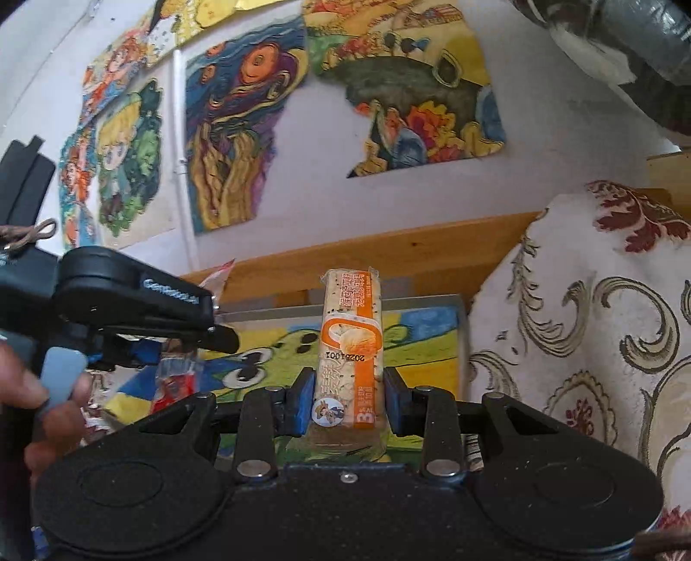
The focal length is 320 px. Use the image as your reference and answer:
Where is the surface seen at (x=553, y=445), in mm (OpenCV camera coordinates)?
(46, 34, 57)

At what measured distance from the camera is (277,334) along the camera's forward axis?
42.9 centimetres

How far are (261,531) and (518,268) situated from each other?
29.0cm

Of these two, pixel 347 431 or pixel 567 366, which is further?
pixel 567 366

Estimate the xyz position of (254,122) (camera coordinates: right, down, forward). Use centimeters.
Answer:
(-15.6, -28.8, 46.0)

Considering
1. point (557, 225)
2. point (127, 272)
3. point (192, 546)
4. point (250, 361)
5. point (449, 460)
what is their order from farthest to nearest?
1. point (250, 361)
2. point (557, 225)
3. point (127, 272)
4. point (449, 460)
5. point (192, 546)

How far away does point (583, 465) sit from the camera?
0.048 meters

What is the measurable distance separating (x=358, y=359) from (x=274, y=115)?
0.464 meters

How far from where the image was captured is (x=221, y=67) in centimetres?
44.7

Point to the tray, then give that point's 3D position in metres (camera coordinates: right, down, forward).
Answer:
[432, 341], at (0.088, 0.046, 0.333)

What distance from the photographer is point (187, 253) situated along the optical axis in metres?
0.543

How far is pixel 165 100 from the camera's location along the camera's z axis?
48.4 centimetres

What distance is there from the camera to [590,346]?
0.153 m

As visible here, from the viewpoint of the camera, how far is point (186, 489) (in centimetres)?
4.5

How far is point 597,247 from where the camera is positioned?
181mm

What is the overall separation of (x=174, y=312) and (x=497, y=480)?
0.143 m

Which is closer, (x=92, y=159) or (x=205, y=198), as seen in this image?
(x=205, y=198)

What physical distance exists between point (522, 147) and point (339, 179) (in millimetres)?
278
